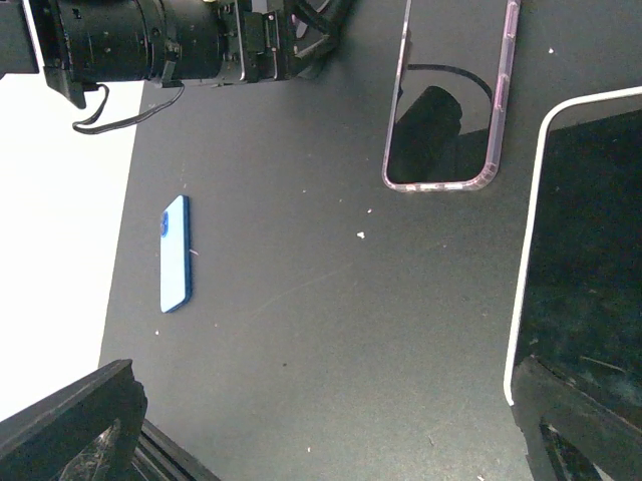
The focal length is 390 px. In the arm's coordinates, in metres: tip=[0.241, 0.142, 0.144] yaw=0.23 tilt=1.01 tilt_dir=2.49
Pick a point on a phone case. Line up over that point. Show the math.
Phone case: pixel (483, 179)
Where the gripper would land: (531, 361)
Offset right in the image ≈ -0.009 m
Offset up in the image ≈ 0.096 m
Image right, in the arm's axes = (cos(yaw), sin(yaw)) = (cos(0.23), sin(0.23)) = (0.974, 0.228)
Image up, in the arm's axes = (-sin(yaw), cos(yaw)) = (-0.228, 0.974)
Move = offset right · image right + offset up · image up = -0.009 · (0.974, 0.228) + 0.096 · (-0.228, 0.974) = (-0.031, 0.091) m
New position = tip + move = (0.241, 0.142) + (-0.031, 0.091) = (0.210, 0.233) m
Distance to move = √((-0.031)² + 0.091²) = 0.096 m
Lined up already (within 0.02 m)? 0.096 ≥ 0.02, so no
